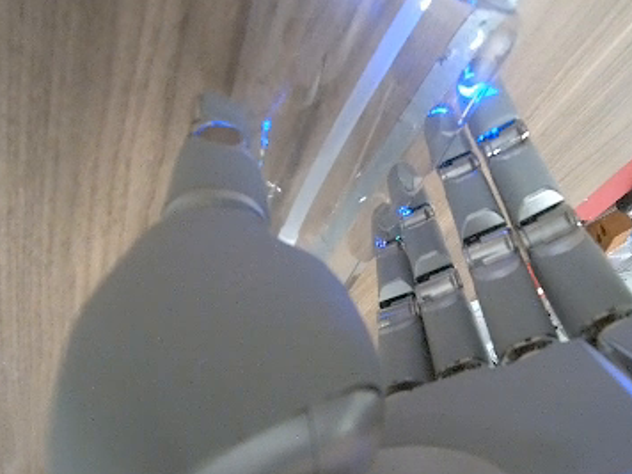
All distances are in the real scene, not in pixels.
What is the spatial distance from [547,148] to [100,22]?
0.264 meters

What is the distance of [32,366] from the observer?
260 millimetres

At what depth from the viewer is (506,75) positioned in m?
0.200

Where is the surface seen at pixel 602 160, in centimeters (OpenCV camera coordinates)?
(25.0, -6.2, 30.9)

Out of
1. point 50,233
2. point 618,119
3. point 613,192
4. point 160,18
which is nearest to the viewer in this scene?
point 160,18

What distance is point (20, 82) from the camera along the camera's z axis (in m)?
0.143

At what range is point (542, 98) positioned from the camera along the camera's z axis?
0.222m

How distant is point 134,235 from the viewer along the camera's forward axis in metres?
0.204

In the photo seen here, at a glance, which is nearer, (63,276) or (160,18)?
(160,18)

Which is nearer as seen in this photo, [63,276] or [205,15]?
[205,15]

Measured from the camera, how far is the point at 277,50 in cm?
15.6

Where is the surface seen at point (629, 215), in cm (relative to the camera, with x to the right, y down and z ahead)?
(49.8, -3.4, 55.0)

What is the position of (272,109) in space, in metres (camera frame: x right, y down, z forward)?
(-0.015, -0.046, 0.167)

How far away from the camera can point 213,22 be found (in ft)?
0.470

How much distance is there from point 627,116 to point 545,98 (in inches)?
4.22

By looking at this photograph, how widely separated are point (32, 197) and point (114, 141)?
0.039m

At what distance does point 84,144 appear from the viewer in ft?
0.538

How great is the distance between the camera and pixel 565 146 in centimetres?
27.2

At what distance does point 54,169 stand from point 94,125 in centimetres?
2.4

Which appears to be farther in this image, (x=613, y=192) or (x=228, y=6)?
(x=613, y=192)

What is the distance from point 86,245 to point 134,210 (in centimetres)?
2.8

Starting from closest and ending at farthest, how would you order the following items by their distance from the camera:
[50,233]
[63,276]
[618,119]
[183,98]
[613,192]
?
[183,98]
[50,233]
[63,276]
[618,119]
[613,192]

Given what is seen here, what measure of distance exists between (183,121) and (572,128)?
249 mm
